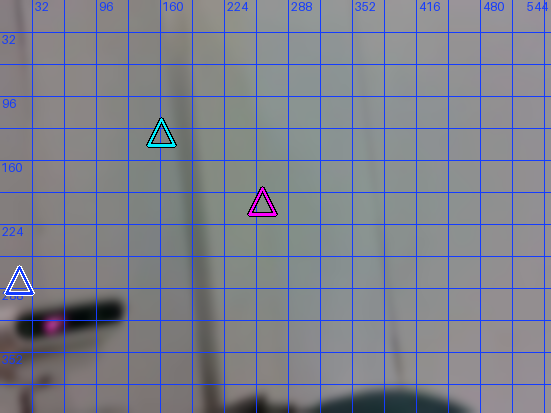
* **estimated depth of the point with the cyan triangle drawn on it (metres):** 1.29
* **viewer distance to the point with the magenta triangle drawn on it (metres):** 0.99
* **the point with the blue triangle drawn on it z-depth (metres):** 1.19
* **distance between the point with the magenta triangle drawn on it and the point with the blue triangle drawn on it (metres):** 0.62
